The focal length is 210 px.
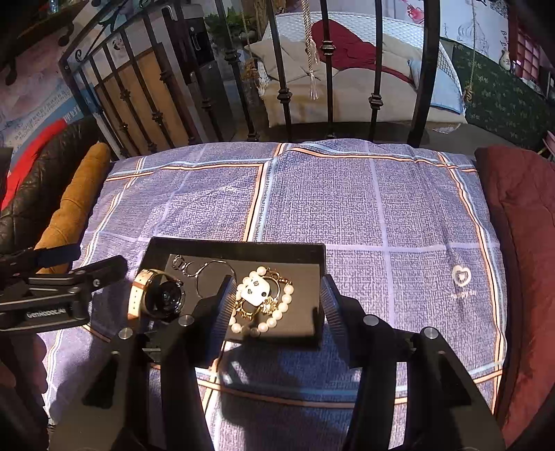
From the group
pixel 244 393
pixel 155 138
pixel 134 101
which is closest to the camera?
pixel 244 393

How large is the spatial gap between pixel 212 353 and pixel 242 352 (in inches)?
5.21

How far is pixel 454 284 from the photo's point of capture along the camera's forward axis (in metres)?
0.169

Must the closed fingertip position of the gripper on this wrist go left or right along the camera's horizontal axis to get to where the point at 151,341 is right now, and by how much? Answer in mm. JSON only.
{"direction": "left", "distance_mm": 52}

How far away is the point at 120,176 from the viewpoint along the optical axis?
15.46 inches

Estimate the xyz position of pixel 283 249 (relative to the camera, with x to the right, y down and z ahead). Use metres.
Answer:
(0.006, 0.024, 0.204)

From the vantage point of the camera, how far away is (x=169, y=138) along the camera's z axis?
2.204 ft

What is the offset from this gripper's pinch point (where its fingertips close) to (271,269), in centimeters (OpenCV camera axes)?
(-0.7, 1.2, 9.7)

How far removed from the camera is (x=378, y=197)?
0.256 metres

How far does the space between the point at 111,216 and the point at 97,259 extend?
9.5 centimetres

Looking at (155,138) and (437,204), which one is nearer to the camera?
(437,204)

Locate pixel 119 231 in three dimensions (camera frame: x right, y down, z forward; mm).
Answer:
(-268, 12, 292)

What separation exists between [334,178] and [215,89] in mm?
1079

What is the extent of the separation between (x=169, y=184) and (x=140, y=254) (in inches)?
5.49

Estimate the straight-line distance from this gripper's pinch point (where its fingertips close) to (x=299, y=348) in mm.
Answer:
93

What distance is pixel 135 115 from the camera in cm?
59.3

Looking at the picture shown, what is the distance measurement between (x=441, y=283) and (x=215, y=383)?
0.843 feet

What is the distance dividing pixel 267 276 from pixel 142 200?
273 mm

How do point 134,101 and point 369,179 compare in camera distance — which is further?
point 134,101

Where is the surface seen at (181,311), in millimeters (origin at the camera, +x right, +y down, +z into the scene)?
(-107, 99, 209)

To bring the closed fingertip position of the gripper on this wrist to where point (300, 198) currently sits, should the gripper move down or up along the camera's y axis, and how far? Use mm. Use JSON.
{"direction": "up", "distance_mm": 70}

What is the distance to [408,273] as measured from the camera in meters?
0.196

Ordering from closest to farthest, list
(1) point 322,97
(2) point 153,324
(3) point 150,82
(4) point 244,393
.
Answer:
(4) point 244,393 < (2) point 153,324 < (3) point 150,82 < (1) point 322,97

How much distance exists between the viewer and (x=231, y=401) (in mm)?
146

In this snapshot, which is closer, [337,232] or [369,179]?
[337,232]

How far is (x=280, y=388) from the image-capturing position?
0.152 metres

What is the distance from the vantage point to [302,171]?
305mm
